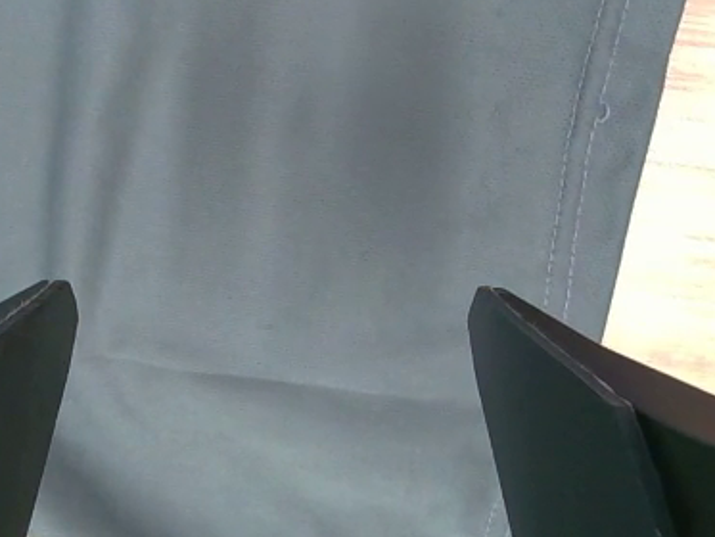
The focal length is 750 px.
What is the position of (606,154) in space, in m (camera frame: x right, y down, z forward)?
(0.069, -0.032, 0.215)

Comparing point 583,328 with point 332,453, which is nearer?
point 583,328

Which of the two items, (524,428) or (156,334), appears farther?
(156,334)

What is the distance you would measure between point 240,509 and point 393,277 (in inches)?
3.99

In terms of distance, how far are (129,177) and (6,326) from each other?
4.82 inches

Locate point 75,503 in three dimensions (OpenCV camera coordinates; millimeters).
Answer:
(-103, 85, 269)

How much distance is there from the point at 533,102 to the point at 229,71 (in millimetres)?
87

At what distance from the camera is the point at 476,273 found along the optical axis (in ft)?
0.751

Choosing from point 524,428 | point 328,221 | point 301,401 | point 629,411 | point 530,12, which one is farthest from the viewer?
point 301,401

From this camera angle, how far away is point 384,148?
0.219 m

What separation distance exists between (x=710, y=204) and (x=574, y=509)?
14.1 cm

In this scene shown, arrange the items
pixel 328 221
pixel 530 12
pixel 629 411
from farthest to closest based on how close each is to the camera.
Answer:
pixel 328 221, pixel 530 12, pixel 629 411

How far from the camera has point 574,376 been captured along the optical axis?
0.337 feet

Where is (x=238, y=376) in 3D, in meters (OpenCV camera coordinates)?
(-0.039, 0.035, 0.247)

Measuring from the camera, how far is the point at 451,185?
8.69 inches

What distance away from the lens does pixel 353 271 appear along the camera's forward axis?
232 mm

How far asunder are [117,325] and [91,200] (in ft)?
0.141

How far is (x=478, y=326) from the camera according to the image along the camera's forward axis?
152mm

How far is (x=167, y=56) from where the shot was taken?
21.4cm

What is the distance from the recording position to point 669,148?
0.213m

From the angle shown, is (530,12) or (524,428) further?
(530,12)

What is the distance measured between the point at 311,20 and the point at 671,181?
110 millimetres

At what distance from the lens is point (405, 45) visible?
0.209 metres
